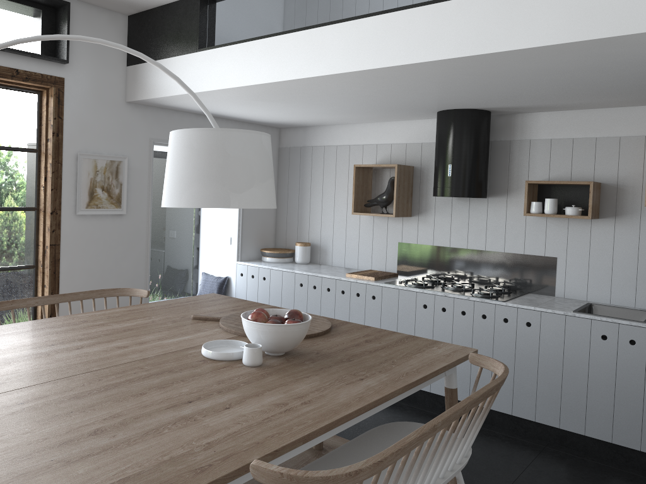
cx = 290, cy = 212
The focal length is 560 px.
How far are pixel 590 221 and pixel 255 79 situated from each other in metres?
2.63

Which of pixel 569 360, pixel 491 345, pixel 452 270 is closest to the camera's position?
pixel 569 360

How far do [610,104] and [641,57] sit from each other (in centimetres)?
140

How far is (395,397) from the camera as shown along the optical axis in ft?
7.21

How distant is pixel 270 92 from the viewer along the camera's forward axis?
3854mm

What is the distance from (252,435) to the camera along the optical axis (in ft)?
5.34

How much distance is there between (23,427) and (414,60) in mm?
2350

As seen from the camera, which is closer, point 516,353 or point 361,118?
point 516,353

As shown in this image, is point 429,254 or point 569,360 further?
point 429,254

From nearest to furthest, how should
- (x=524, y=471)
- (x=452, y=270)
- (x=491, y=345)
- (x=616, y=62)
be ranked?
(x=616, y=62), (x=524, y=471), (x=491, y=345), (x=452, y=270)

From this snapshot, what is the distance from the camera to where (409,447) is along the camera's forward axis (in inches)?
59.7

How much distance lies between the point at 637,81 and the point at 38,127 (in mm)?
3943

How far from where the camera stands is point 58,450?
4.90 feet

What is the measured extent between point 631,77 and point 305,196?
3.28 m

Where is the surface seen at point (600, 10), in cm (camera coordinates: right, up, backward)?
(128, 84, -232)

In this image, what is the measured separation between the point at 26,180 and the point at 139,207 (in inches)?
35.9

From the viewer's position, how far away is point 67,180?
4190mm

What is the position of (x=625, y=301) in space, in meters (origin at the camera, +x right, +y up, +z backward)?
(2.35, -0.63, -3.91)

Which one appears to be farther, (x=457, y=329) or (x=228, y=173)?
(x=457, y=329)

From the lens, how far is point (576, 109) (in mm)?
4120

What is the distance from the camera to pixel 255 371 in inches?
86.8

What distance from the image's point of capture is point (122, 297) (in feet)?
15.1

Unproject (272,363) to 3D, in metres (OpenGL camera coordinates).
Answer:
(-0.08, -0.63, -2.32)
